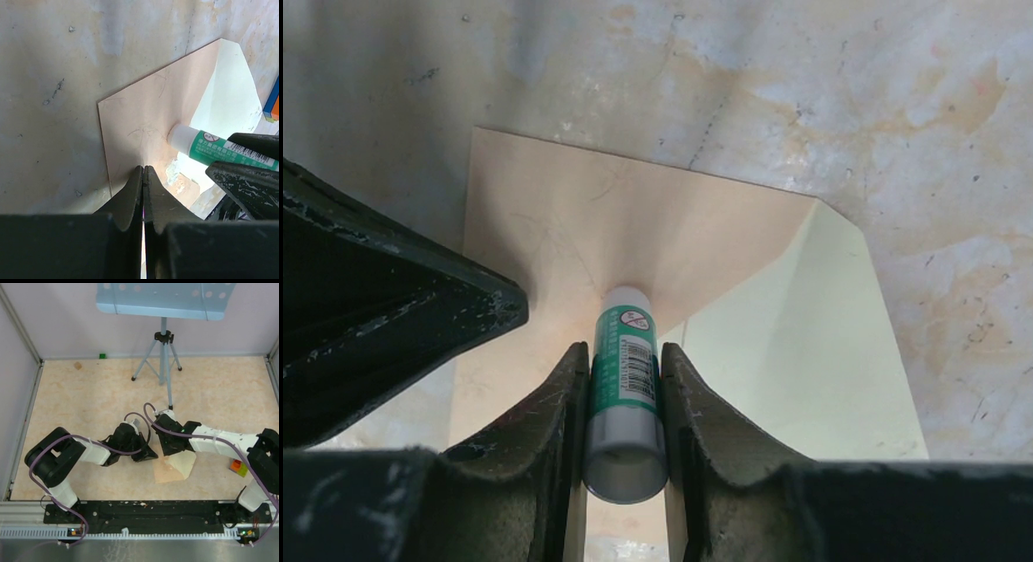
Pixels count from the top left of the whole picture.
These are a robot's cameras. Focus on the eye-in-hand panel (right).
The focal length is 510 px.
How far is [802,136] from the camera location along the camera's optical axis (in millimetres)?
158

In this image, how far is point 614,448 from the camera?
108mm

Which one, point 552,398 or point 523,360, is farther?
point 523,360

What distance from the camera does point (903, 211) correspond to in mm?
166

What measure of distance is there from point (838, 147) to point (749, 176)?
0.028m

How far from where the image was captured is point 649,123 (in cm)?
15.7

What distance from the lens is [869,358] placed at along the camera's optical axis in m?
0.186

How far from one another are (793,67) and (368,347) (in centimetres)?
14.5

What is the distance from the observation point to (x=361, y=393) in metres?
0.136

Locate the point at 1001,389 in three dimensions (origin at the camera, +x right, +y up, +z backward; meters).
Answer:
(0.128, -0.041, -0.191)

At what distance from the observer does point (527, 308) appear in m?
0.171

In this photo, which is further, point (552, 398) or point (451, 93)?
point (451, 93)

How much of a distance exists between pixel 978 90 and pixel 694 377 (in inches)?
4.84

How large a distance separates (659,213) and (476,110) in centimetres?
6.6

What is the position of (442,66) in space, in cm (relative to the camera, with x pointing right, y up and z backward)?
(-6.5, 6.5, -15.1)

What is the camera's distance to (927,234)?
16.9 centimetres
